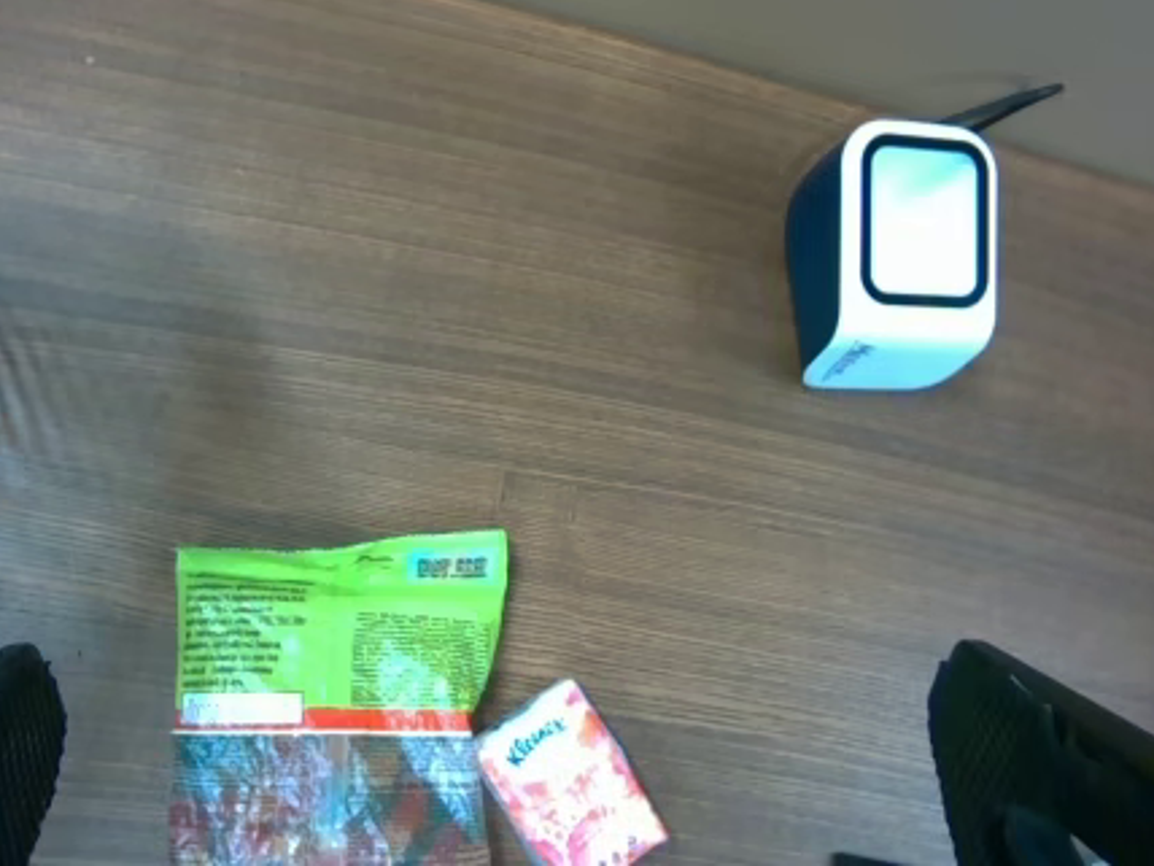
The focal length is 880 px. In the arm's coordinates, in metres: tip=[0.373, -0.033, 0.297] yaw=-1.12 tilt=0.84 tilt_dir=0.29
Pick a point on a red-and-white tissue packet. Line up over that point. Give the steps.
Red-and-white tissue packet: at (556, 770)
Where the gripper would land: (362, 712)
Gap right in the picture: about 0.080 m
Gap up in the picture: about -0.021 m
Picture right, in the arm's axes = (cos(yaw), sin(yaw)) = (cos(-1.12), sin(-1.12)) = (0.436, -0.900)
Picture up, in the arm's axes = (-sin(yaw), cos(yaw)) = (0.900, 0.436)
Move = gap right * picture right + gap up * picture up = 0.080 * (0.436, -0.900) + (-0.021) * (0.900, 0.436) = (0.016, -0.081) m
Target = tip + move = (0.373, -0.033) + (0.016, -0.081) = (0.389, -0.114) m
Distance to move = sqrt(0.016^2 + (-0.081)^2) = 0.083 m
Lined up already (within 0.02 m)? 0.083 >= 0.02, so no
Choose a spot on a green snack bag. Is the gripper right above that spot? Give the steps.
Green snack bag: at (341, 638)
Where the gripper would land: (362, 712)
Gap right in the picture: about -0.011 m
Gap up in the picture: about 0.028 m
Picture right, in the arm's axes = (cos(yaw), sin(yaw)) = (cos(-1.12), sin(-1.12)) = (0.436, -0.900)
Picture up, in the arm's axes = (-sin(yaw), cos(yaw)) = (0.900, 0.436)
Move = gap right * picture right + gap up * picture up = -0.011 * (0.436, -0.900) + 0.028 * (0.900, 0.436) = (0.020, 0.022) m
Target = tip + move = (0.373, -0.033) + (0.020, 0.022) = (0.393, -0.011) m
Distance to move = sqrt(0.020^2 + 0.022^2) = 0.030 m
Lined up (within 0.02 m)? 0.030 >= 0.02, so no
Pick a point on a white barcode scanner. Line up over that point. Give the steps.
White barcode scanner: at (891, 214)
Where the gripper would land: (362, 712)
Gap right in the picture: about 0.239 m
Gap up in the picture: about 0.231 m
Picture right, in the arm's axes = (cos(yaw), sin(yaw)) = (cos(-1.12), sin(-1.12)) = (0.436, -0.900)
Picture up, in the arm's axes = (-sin(yaw), cos(yaw)) = (0.900, 0.436)
Move = gap right * picture right + gap up * picture up = 0.239 * (0.436, -0.900) + 0.231 * (0.900, 0.436) = (0.312, -0.114) m
Target = tip + move = (0.373, -0.033) + (0.312, -0.114) = (0.685, -0.147) m
Distance to move = sqrt(0.312^2 + (-0.114)^2) = 0.332 m
Lined up already (within 0.02 m)? 0.332 >= 0.02, so no
